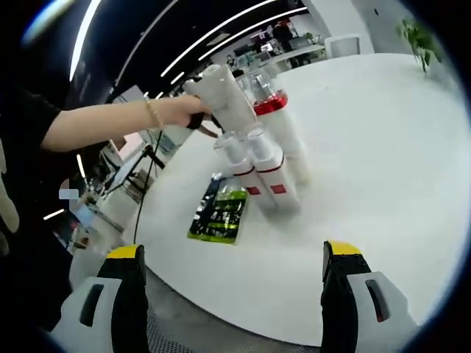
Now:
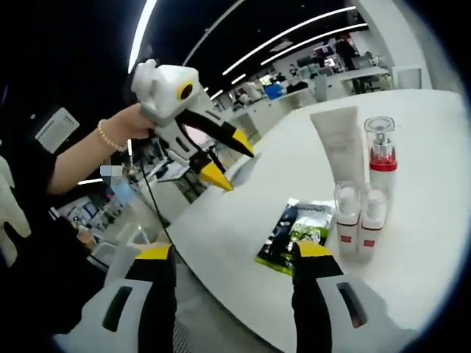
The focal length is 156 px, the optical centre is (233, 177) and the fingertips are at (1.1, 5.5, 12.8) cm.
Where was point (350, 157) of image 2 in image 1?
[235, 111]
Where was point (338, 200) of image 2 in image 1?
[223, 150]
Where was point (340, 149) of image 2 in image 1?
[223, 108]
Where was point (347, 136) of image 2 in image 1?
[226, 93]
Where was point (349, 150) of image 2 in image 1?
[230, 105]
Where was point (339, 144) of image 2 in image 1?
[221, 103]
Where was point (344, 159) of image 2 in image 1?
[229, 115]
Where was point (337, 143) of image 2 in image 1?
[219, 103]
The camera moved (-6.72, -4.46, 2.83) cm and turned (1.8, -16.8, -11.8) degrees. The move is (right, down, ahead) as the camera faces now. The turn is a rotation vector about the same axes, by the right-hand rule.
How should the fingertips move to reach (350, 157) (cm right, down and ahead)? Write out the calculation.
In image 1: (235, 111)
Lens distortion: too large to triangulate
Depth by eye ≈ 14.5 cm
Right of the camera ≈ 13.9 cm
Down from the camera ≈ -2.4 cm
Offset = (right, down, depth) - fingertips = (13.9, -2.4, 14.5) - (1.1, 5.5, 12.8) = (12.8, -7.9, 1.7) cm
If I closed now, would that point be between the fingertips? no
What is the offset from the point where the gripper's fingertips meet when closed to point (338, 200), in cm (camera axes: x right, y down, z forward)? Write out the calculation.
In image 1: (223, 150)
Lens distortion: too large to triangulate
Depth by eye ≈ 13.3 cm
Right of the camera ≈ 10.9 cm
Down from the camera ≈ 2.3 cm
Offset = (right, down, depth) - fingertips = (10.9, 2.3, 13.3) - (1.1, 5.5, 12.8) = (9.8, -3.2, 0.5) cm
If I closed now, would that point be between the fingertips? no
